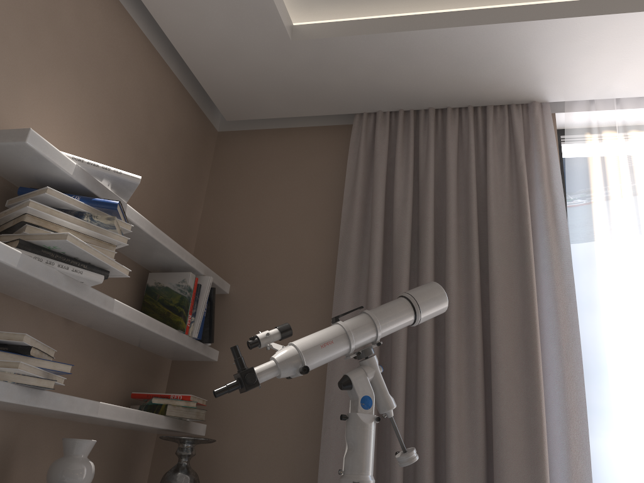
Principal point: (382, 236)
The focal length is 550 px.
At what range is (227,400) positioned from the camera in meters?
2.48

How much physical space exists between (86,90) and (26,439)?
4.05 ft

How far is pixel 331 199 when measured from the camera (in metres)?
2.82

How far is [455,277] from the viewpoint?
2373 millimetres

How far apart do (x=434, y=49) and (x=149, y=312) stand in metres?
1.65

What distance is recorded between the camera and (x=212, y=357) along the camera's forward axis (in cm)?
252

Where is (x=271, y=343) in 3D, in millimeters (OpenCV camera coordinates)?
(-333, 321, 1650)

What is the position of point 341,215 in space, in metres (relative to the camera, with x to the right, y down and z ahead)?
(-0.20, -0.10, 2.68)

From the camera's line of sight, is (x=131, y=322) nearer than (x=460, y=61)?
Yes

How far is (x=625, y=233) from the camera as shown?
7.87 ft

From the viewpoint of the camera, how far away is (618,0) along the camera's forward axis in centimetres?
223

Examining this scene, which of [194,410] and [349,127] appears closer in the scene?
[194,410]

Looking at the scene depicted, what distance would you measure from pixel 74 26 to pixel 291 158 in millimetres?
1191

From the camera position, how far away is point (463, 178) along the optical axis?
2.66m

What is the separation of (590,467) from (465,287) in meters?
0.83

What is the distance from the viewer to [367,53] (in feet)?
8.14

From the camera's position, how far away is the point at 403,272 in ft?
7.94

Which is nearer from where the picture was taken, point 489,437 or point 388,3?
point 489,437

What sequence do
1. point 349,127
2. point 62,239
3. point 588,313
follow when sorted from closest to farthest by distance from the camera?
1. point 62,239
2. point 588,313
3. point 349,127

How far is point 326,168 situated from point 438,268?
84 centimetres

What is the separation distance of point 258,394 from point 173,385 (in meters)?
0.42

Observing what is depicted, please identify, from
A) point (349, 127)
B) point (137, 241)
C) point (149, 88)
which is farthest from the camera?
point (349, 127)

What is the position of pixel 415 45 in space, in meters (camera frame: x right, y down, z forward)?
(0.14, -0.83, 2.42)
